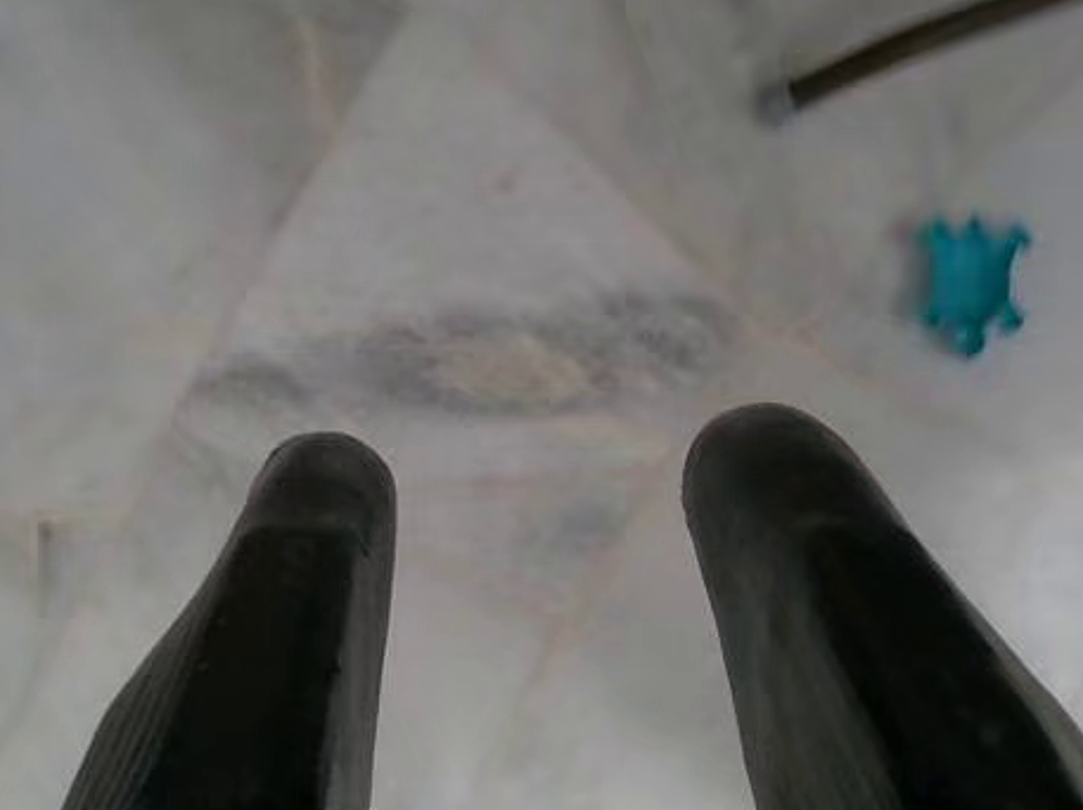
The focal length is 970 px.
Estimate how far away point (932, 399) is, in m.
0.626
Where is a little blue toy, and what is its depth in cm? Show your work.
Location: (977, 252)
Edge pixels: (977, 216), (977, 354)
Size in the image = 354 - 216 = 138 px
Real size ~ 9.0 cm
Distance = focal length * real size / size in the image = 970 * 9.0 / 138 = 63.3 cm
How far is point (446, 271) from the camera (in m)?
0.667
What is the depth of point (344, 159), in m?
0.695
